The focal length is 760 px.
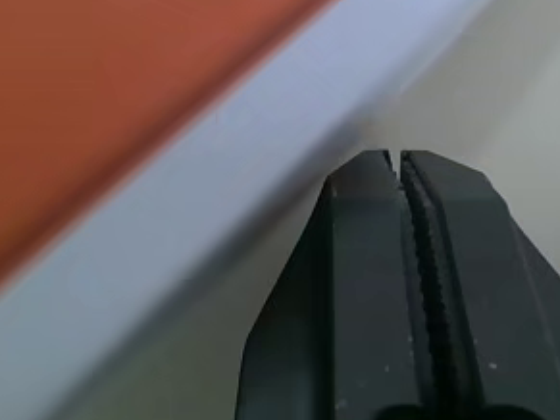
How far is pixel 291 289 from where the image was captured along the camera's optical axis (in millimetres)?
70

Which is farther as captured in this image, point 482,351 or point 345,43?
point 345,43

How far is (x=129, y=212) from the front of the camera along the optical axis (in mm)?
76

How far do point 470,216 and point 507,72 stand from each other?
1.80 inches

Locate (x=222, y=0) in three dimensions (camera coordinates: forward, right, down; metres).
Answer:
(0.090, -0.007, -0.025)

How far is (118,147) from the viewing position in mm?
83

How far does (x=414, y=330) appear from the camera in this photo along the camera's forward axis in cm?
6.6

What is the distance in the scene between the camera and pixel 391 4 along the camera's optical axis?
0.296 ft

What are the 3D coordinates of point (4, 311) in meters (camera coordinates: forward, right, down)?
(0.072, -0.025, 0.009)

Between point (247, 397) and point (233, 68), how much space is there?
1.60 inches

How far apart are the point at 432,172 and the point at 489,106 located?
0.035 meters

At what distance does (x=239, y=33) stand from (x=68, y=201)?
1.10 inches

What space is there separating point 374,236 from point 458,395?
0.055 ft

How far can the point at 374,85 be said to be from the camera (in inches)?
3.39

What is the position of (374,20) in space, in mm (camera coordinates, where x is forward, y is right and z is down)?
(89, 11, -23)

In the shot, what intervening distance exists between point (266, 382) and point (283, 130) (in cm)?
2.8

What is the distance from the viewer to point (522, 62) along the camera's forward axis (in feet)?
0.366

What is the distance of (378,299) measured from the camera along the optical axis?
66mm

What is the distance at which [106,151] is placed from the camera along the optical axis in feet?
0.271
